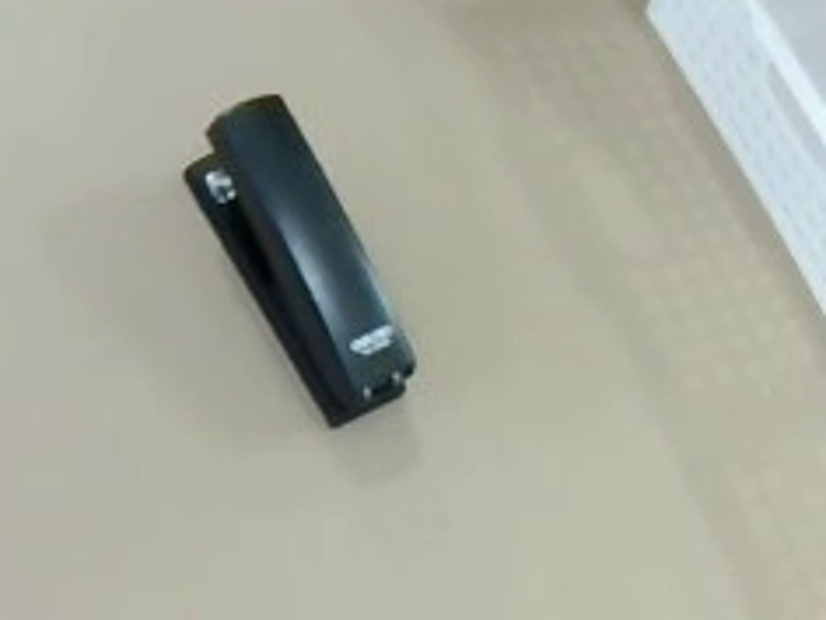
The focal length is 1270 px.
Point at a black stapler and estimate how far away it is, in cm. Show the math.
Pixel: (260, 180)
Edge pixels: (222, 118), (381, 406)
Span in pixels = √((381 - 222)² + (406 - 118)²) = 329 px
Physical span ≈ 11.7 cm
Distance = focal length · physical span / span in pixels = 1270 · 11.7 / 329 = 45.2 cm
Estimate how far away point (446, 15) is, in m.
0.54
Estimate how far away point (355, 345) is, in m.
0.44
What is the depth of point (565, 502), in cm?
47.7
